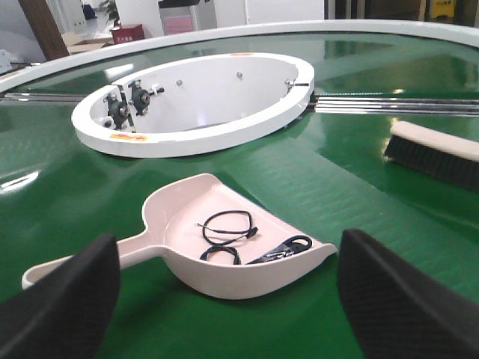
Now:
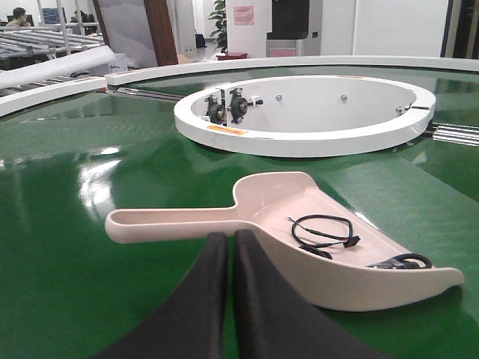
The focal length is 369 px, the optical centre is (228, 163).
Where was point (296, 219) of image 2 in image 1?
[204, 222]
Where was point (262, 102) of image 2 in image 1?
[163, 89]
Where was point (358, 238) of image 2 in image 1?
[256, 228]
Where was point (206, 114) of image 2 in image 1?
[108, 114]
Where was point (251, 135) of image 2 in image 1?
[155, 140]
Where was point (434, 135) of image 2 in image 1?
[316, 107]
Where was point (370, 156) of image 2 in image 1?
[265, 140]
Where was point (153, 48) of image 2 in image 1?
[35, 38]
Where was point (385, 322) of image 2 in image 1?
[281, 299]
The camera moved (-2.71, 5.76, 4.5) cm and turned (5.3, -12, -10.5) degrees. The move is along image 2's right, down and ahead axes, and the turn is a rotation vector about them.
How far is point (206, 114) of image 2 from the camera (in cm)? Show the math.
In image 1: (108, 114)
Lens distortion: small
Without the rotation = (108, 114) rotated by (-5.3, 12, 10.5) degrees = (197, 137)
Parallax in y = 137 − 114 = 23 px
Pixels from centre = 137 − 163 = -26 px
Depth = (focal length × move down − pixels from centre × move ahead) / parallax = (369 × 5.76 − (-26) × 4.5) / 23 = (2125.44 − (-117)) / 23 = 2242.44 / 23 = 97.5 cm
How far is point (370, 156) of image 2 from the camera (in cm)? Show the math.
In image 1: (265, 140)
Lens distortion: small
Without the rotation = (265, 140) rotated by (-5.3, 12, 10.5) degrees = (346, 189)
Parallax in y = 189 − 156 = 33 px
Pixels from centre = 189 − 163 = 26 px
Depth = (focal length × move down − pixels from centre × move ahead) / parallax = (369 × 5.76 − 26 × 4.5) / 33 = (2125.44 − 117) / 33 = 2008.44 / 33 = 60.9 cm
